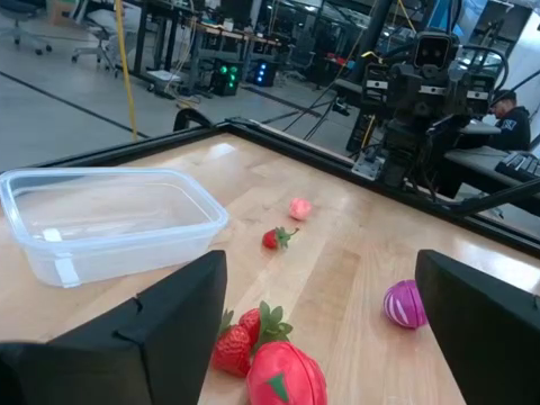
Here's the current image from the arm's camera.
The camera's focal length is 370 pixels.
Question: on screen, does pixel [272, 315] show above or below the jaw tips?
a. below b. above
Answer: a. below

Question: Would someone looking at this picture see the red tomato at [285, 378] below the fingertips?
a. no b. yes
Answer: b. yes

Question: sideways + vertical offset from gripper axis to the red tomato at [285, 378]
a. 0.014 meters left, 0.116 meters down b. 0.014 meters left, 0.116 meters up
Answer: a. 0.014 meters left, 0.116 meters down

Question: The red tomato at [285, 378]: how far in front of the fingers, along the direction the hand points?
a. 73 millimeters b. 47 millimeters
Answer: a. 73 millimeters

